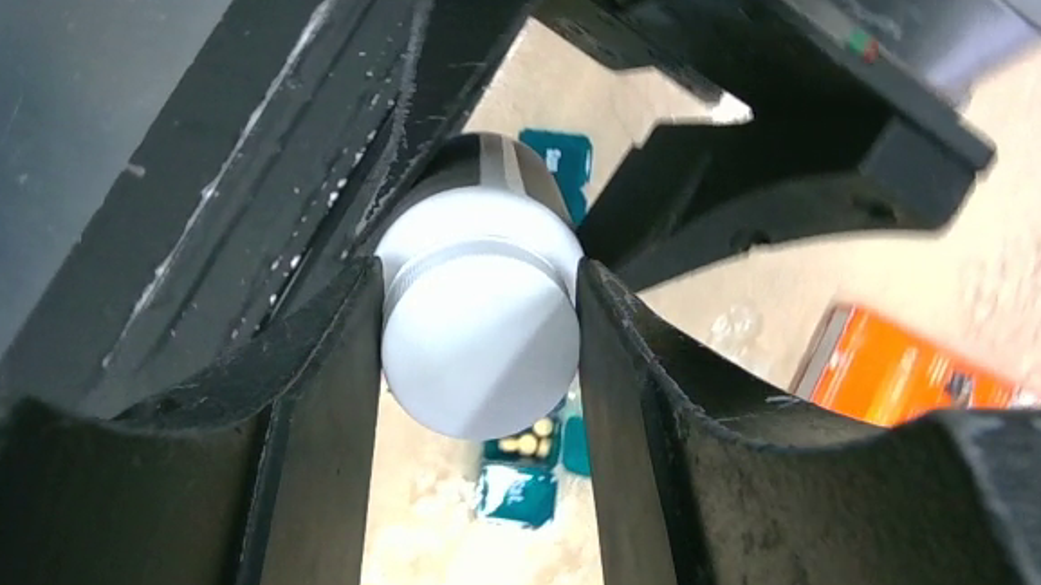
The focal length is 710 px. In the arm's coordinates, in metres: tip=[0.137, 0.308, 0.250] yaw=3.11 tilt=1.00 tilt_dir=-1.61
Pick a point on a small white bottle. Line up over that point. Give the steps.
Small white bottle: pixel (480, 251)
Where the gripper would land: (482, 275)
Gap right in the picture ≈ 0.000 m
Gap up in the picture ≈ 0.004 m
Picture right, in the arm's axes = (cos(yaw), sin(yaw)) = (cos(3.11), sin(3.11)) = (-1.000, 0.032)
Picture up, in the arm's axes = (-sin(yaw), cos(yaw)) = (-0.032, -1.000)
Move = gap right · picture right + gap up · picture up = 0.000 · (-1.000, 0.032) + 0.004 · (-0.032, -1.000) = (0.000, -0.004) m
Goal = tip + move = (0.137, 0.308) + (0.000, -0.004) = (0.137, 0.304) m
Length of the move = √(0.000² + (-0.004)²) = 0.004 m
Lined up before the move (within 0.02 m)? 0.004 < 0.02, so yes
